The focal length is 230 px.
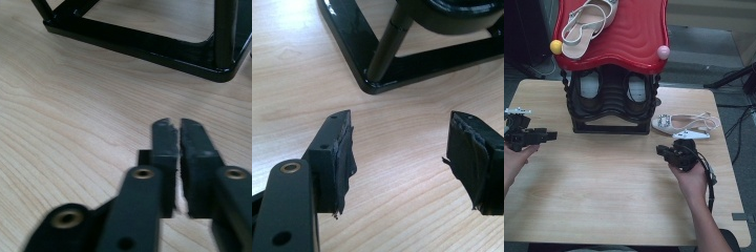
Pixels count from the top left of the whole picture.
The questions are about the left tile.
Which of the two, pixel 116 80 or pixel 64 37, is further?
pixel 64 37

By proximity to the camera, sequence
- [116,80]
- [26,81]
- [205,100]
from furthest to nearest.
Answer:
[26,81] > [116,80] > [205,100]

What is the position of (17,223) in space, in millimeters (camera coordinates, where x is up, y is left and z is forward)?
(-76, 84, 192)

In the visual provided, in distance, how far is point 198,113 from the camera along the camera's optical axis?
0.190 m

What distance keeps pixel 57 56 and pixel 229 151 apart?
0.771 feet

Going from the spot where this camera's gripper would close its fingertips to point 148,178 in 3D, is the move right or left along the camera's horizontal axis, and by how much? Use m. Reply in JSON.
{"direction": "left", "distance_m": 0.017}

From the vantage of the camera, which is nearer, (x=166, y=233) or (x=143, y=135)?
(x=166, y=233)

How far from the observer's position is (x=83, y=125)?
223 mm

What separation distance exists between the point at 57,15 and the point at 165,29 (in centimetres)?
15.7

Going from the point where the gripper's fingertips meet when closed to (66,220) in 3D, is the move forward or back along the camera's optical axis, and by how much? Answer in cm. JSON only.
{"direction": "back", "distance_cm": 5.3}

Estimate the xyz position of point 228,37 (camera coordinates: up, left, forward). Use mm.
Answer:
(68, -78, 165)

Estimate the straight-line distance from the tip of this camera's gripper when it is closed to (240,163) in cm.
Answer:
7.8

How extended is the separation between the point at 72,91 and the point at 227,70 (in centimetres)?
15.9

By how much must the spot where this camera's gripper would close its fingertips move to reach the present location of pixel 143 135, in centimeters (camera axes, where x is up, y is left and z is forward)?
(-0.2, 0.9, 8.6)

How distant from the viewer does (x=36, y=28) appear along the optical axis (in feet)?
1.146

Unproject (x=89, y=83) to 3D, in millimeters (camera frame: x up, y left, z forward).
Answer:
(46, 38, 252)

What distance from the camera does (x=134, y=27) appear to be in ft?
0.918

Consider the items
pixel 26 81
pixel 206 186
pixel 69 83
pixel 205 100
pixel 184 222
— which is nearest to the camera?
pixel 206 186

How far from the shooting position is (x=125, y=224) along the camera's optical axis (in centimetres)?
5.3

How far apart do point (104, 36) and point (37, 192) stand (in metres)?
0.181

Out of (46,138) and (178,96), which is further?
(46,138)

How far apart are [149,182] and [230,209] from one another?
24 millimetres

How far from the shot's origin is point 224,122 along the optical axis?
178 mm

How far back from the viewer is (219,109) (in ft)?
0.608

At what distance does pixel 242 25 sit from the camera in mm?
211

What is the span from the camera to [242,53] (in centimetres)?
19.5

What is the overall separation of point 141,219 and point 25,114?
0.232 meters
